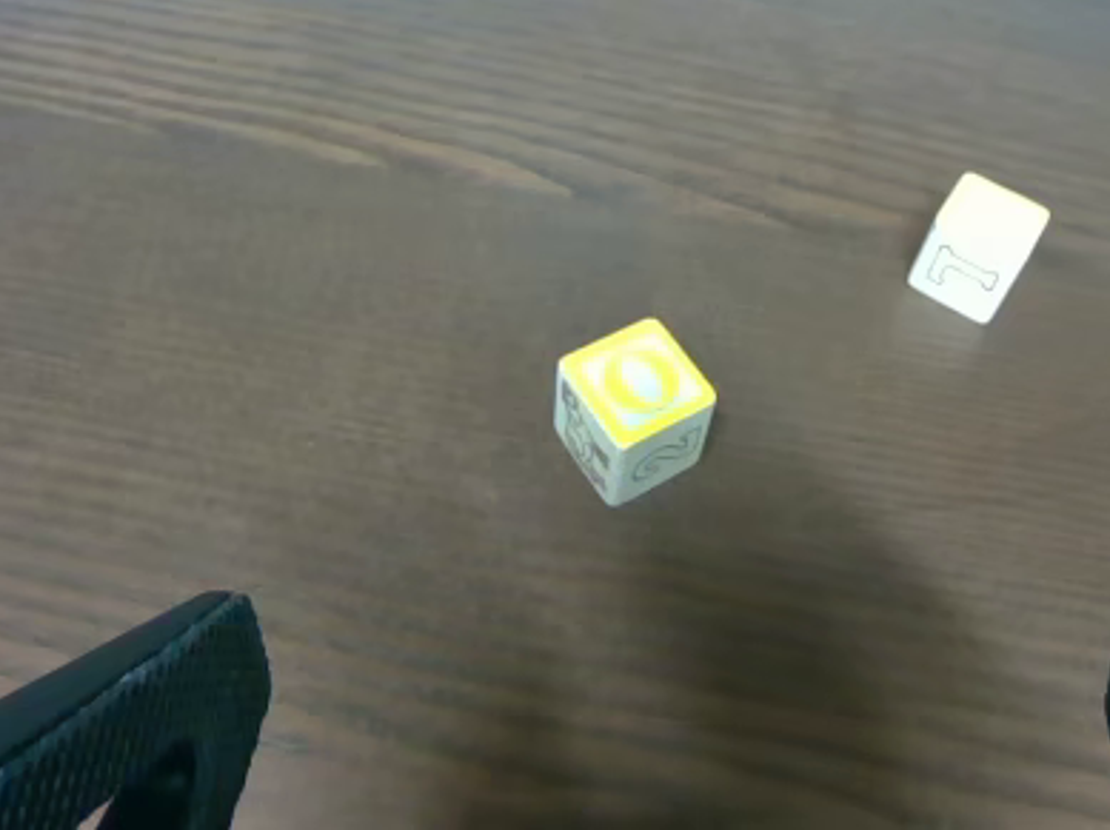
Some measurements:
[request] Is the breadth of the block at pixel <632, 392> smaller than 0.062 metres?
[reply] yes
